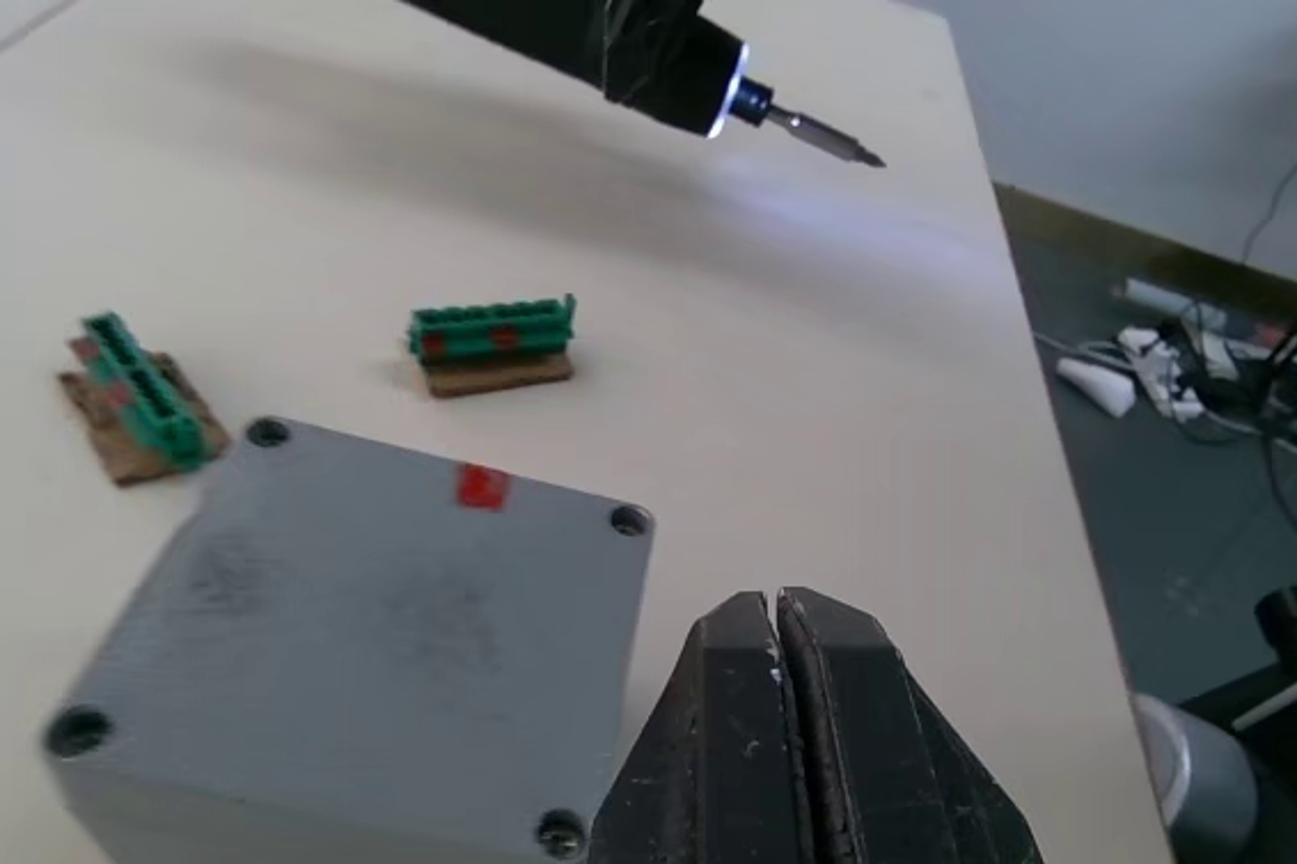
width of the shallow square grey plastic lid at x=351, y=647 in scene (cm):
6.8
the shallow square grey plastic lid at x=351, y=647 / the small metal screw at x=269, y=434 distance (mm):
46
